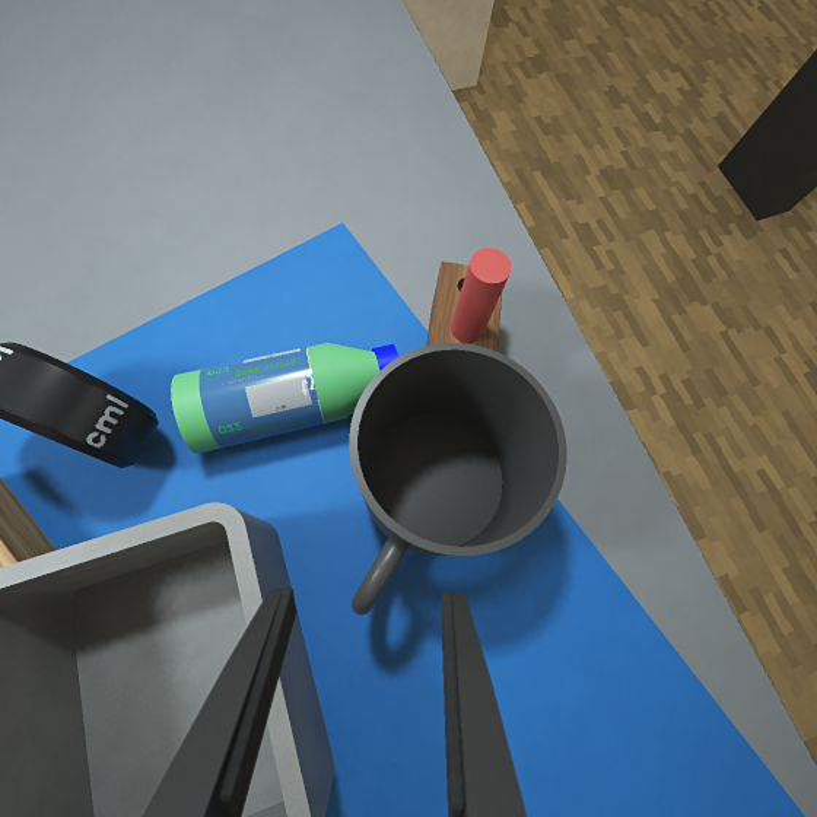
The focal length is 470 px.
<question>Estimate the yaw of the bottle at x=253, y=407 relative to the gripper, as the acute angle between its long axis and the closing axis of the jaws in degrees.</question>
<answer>17°</answer>
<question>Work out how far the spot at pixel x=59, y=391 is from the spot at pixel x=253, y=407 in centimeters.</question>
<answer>8.8 centimetres</answer>
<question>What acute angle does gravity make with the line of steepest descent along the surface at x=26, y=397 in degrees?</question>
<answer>76°</answer>
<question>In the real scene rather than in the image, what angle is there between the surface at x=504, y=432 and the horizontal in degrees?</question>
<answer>88°</answer>
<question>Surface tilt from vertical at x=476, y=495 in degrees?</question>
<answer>90°</answer>
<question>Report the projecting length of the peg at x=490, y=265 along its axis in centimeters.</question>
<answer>6.0 centimetres</answer>
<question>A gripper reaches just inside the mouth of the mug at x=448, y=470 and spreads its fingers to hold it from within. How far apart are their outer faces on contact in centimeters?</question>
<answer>9.1 centimetres</answer>
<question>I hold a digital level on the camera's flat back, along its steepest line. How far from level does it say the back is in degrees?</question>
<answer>19°</answer>
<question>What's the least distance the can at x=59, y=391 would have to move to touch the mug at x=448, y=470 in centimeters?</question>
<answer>11.6 centimetres</answer>
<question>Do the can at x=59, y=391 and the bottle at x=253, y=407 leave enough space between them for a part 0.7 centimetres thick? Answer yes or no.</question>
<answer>yes</answer>
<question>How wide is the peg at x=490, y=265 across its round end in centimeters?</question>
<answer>2.0 centimetres</answer>
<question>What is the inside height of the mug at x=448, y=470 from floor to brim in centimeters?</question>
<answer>9.0 centimetres</answer>
